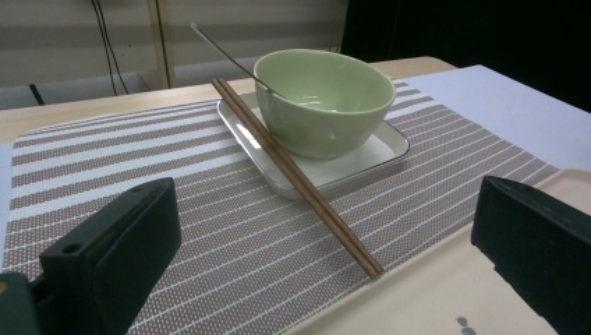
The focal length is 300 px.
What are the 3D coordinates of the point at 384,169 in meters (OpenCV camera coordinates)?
(0.081, 0.002, 0.278)

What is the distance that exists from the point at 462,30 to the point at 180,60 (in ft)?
3.874

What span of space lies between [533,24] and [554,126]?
74.7 cm

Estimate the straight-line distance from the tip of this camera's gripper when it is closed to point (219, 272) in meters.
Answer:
0.105

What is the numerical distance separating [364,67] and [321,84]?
0.045 metres

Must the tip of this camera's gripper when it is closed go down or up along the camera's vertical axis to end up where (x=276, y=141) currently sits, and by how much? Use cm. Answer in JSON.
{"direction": "up", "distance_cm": 2.9}

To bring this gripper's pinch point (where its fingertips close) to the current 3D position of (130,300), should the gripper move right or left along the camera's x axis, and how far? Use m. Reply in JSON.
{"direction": "left", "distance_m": 0.045}

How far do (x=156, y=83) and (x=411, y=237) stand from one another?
1.449 metres

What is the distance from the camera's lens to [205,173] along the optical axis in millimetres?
246

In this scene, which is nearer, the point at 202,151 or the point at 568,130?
the point at 202,151

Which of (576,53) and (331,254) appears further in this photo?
(576,53)

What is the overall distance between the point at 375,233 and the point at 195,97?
0.913 ft

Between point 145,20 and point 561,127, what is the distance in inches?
53.27

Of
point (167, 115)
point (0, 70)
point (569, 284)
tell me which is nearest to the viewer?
point (569, 284)

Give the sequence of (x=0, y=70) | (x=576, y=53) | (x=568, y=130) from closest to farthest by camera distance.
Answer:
(x=568, y=130), (x=576, y=53), (x=0, y=70)

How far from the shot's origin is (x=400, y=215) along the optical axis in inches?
9.39

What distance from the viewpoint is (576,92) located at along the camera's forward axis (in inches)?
33.25

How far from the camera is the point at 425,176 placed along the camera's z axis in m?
0.281

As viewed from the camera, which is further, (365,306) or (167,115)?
(167,115)

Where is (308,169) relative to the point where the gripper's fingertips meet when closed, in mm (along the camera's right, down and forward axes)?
(1, -6, 147)

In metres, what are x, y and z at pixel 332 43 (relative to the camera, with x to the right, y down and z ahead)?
(0.221, -0.750, 1.832)

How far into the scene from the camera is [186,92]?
38.6 cm

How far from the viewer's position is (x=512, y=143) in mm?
350

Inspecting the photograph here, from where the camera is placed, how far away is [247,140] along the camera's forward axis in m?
0.284

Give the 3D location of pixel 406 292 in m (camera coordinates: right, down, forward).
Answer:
(0.068, 0.077, 0.185)

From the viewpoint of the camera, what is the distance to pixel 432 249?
20.2 centimetres

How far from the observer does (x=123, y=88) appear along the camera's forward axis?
4.580 ft
